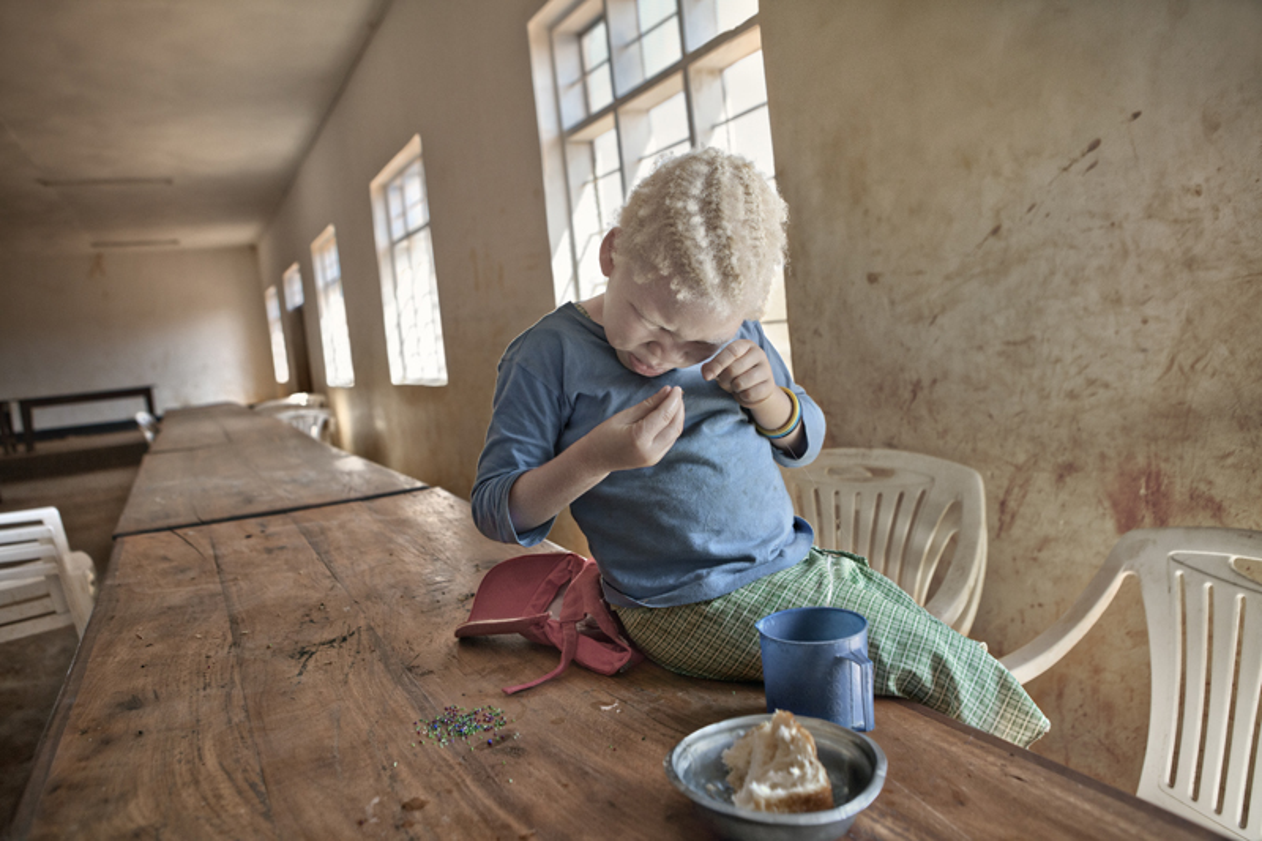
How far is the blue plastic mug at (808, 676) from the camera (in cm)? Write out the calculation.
Edge pixels: (829, 607), (829, 721)
True size ≈ 11.0 cm
Size in the image = 721 - 607 = 114 px
Focal length ≈ 820 px
Distance from the camera = focal length × true size / size in the image = 820 × 11.0 / 114 = 79.1 cm
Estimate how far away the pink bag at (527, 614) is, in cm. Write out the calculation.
Edge pixels: (455, 636), (597, 566)
True size ≈ 21.7 cm
Size in the image = √((597 - 455)² + (636 - 566)²) = 158 px
Distance from the camera = focal length × true size / size in the image = 820 × 21.7 / 158 = 112.6 cm
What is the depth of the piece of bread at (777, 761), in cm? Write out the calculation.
Edge pixels: (727, 779), (830, 779)
True size ≈ 8.1 cm
Size in the image = 830 - 727 = 103 px
Distance from the camera = focal length × true size / size in the image = 820 × 8.1 / 103 = 64.5 cm
